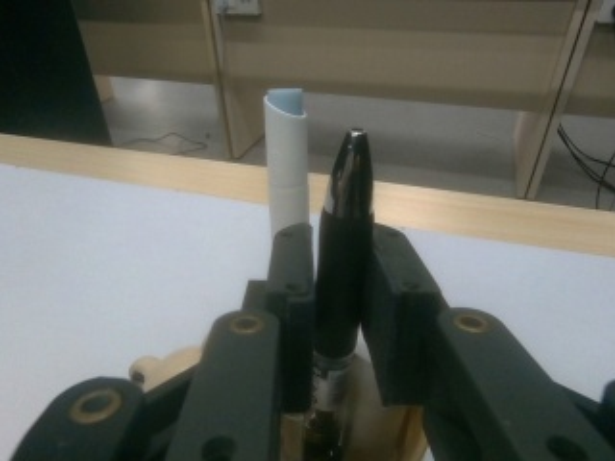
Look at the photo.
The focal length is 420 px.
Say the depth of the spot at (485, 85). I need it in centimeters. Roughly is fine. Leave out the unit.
139
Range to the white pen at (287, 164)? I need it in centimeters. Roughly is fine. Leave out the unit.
12
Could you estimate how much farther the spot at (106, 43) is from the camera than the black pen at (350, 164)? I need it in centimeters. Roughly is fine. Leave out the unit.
161
